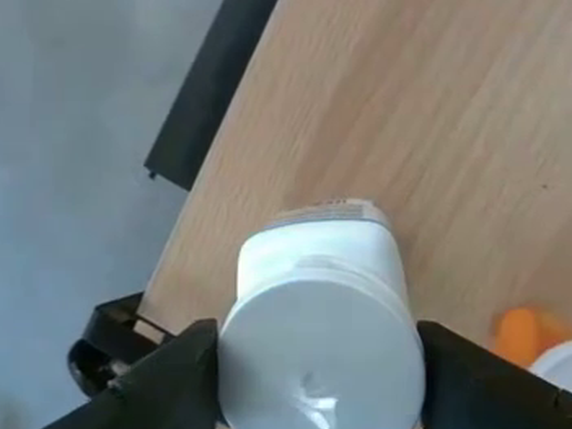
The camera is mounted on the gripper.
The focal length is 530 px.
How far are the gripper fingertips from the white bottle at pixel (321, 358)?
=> 1.8 cm
